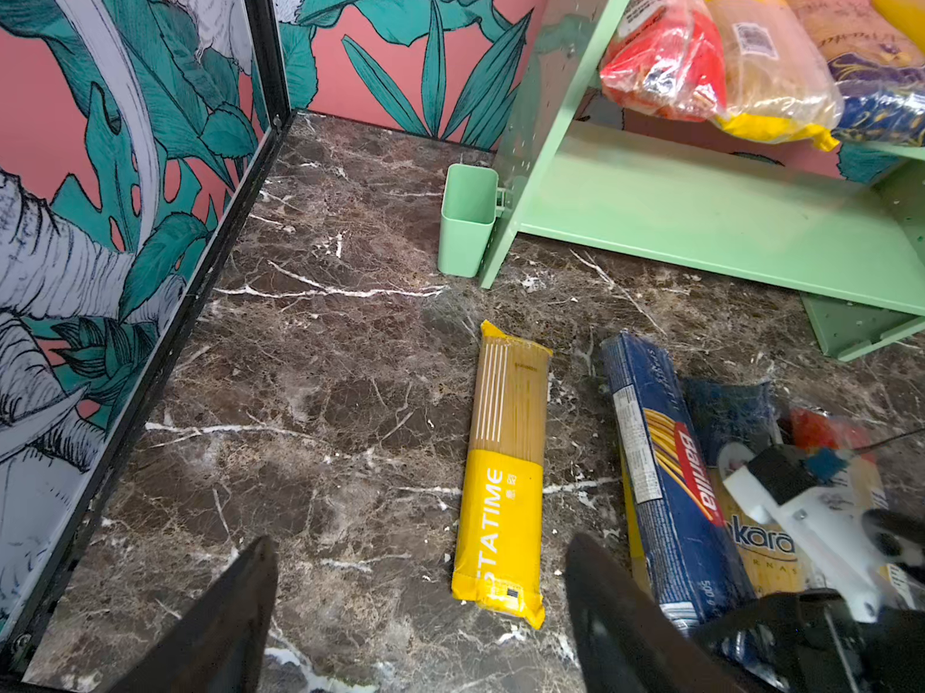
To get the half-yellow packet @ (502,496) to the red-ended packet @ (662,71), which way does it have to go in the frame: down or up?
Up
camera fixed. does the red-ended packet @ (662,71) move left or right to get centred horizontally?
Left
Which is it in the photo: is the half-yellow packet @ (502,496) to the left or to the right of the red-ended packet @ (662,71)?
Left
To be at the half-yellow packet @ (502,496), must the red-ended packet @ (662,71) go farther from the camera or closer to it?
Farther
